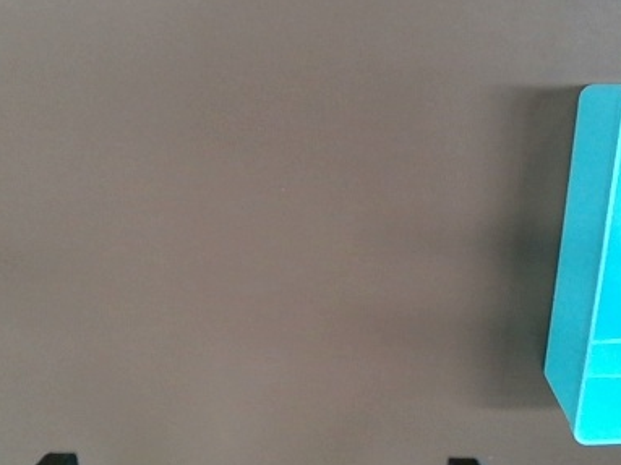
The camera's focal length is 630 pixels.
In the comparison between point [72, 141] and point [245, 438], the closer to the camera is point [72, 141].
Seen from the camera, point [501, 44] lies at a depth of 56 cm.
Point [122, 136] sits 57 cm from the camera.
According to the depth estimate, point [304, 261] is 61 cm from the camera.
